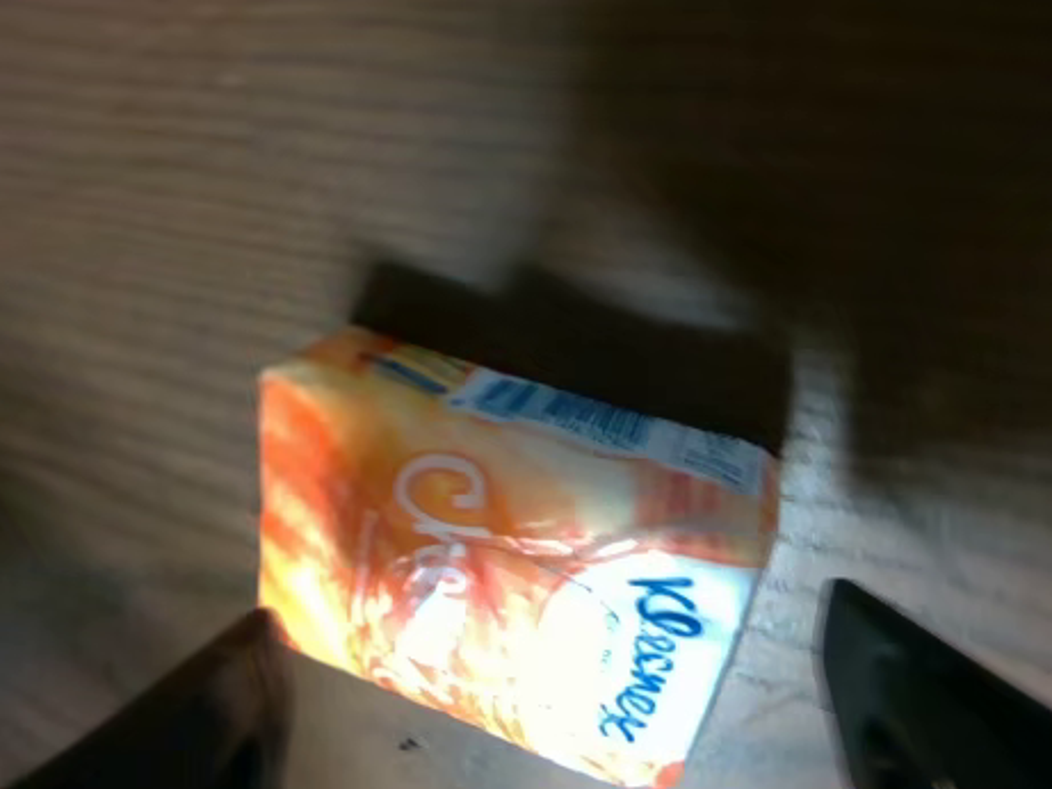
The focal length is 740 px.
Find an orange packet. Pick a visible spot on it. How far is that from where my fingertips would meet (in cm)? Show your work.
Where the fingertips would meet: at (530, 663), depth ≈ 9.5 cm
Orange packet: at (516, 532), depth ≈ 9.7 cm
Ahead = object depth − fingertip depth = 9.7 − 9.5 = 0.2 cm
Right of the fingertips ≈ -0.2 cm
Down from the fingertips ≈ -1.6 cm
Straight-line distance = √(ahead² + right² + down²) = √(0.2² + (-0.2)² + (-1.6)²) = 1.6 cm
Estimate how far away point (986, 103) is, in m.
0.087
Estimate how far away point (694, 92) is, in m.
0.097
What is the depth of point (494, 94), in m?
0.105
